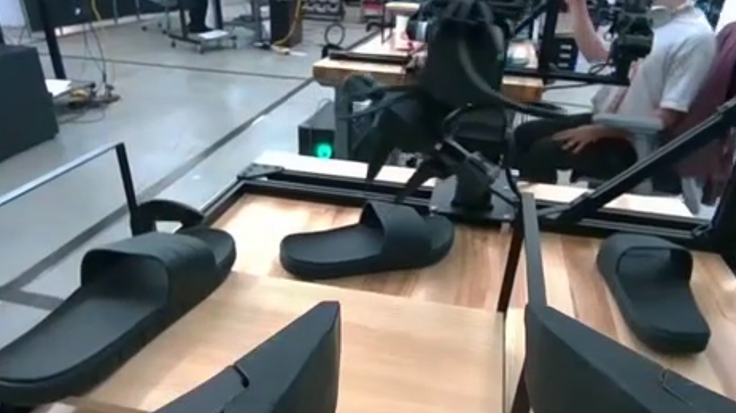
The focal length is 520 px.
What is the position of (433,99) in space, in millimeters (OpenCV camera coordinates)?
(67, -109, 533)

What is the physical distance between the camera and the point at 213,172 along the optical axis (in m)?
3.141

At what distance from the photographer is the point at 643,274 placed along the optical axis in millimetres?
624

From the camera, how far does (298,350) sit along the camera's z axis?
0.263ft

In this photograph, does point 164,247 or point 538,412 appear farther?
point 164,247

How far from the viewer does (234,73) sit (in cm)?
523.6

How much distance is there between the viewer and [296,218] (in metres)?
0.800

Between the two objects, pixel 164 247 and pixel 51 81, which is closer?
pixel 164 247

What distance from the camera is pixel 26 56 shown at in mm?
3301

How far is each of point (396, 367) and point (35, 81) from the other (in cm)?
372.3

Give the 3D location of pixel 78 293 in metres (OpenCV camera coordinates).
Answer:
(-0.265, 0.080, 0.478)

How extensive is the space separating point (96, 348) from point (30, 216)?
266.1 cm

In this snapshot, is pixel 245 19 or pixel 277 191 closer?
pixel 277 191

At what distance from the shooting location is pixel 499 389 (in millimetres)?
429

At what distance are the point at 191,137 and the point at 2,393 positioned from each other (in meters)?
3.480

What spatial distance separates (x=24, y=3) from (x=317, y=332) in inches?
192.94

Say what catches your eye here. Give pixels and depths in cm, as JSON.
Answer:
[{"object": "table", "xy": [414, 331], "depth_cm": 49.9}]

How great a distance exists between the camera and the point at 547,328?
0.290ft
